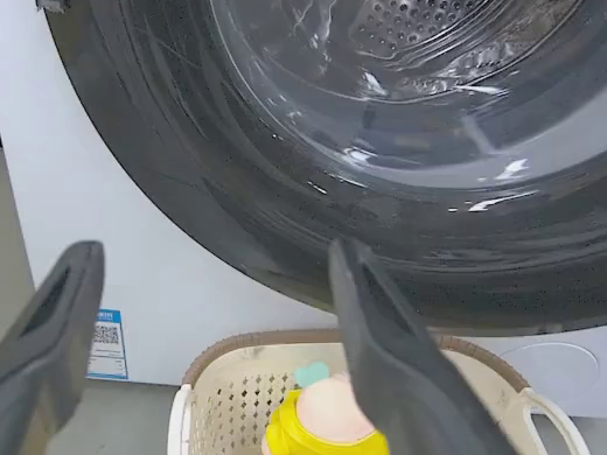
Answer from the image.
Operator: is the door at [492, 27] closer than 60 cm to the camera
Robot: yes
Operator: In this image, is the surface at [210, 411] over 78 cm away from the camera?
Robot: no
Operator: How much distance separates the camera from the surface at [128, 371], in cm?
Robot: 59.9
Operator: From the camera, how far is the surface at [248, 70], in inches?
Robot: 16.5
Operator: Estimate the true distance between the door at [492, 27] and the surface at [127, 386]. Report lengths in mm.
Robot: 521
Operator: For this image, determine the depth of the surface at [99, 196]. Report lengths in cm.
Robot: 45.8
